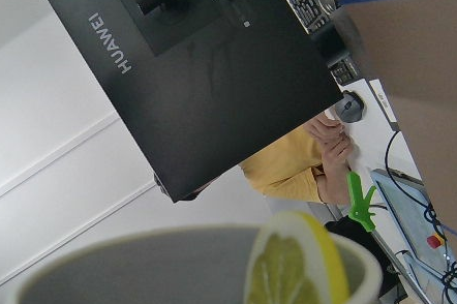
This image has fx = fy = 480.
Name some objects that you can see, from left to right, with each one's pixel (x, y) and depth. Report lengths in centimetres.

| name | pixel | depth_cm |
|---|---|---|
| black computer mouse | [349, 109] | 108.0 |
| green clamp | [359, 212] | 127.1 |
| red emergency stop button | [434, 241] | 101.7 |

